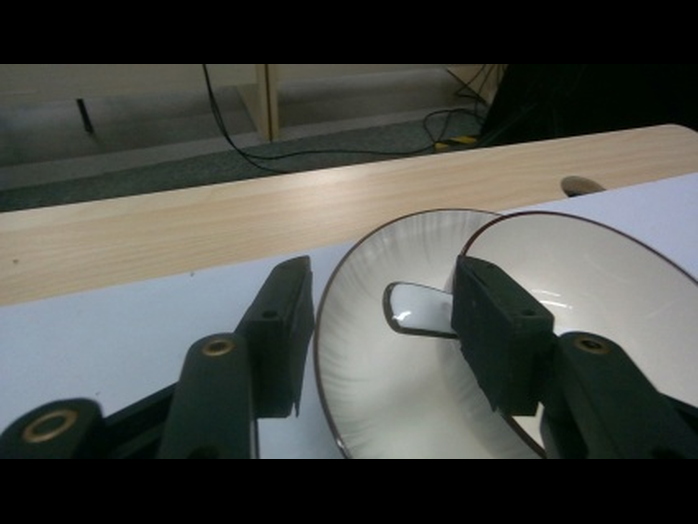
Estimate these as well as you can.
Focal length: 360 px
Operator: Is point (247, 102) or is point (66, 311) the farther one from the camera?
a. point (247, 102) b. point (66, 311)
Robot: a.
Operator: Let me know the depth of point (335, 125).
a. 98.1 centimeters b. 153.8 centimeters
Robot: b.
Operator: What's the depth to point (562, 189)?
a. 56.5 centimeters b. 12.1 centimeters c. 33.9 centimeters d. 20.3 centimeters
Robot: c.
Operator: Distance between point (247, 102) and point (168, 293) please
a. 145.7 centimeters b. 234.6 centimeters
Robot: a.
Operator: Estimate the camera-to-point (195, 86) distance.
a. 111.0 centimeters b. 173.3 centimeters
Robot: a.
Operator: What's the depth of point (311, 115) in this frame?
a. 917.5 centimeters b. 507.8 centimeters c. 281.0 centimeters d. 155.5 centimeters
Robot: d.
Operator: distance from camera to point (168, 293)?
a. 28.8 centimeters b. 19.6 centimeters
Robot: b.
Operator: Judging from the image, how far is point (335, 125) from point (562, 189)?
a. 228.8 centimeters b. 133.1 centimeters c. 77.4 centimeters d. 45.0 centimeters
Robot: b.
